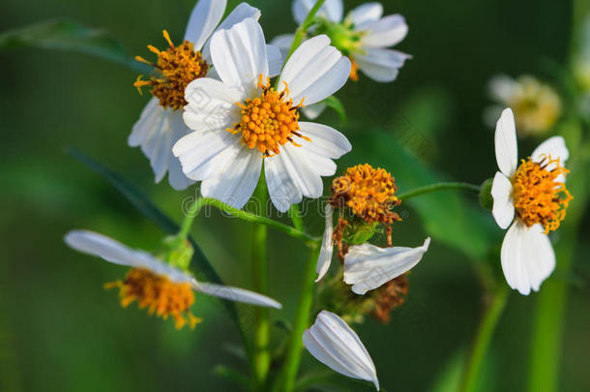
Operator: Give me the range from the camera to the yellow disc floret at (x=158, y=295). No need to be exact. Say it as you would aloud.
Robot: Fourteen centimetres.
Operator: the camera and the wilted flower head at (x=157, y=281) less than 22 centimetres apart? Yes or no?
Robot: Yes.
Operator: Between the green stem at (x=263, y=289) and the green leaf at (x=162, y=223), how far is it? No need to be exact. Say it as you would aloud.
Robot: Two centimetres.
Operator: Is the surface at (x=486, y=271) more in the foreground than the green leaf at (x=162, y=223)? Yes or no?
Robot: No.
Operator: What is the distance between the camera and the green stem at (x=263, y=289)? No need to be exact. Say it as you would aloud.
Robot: Sixteen centimetres.
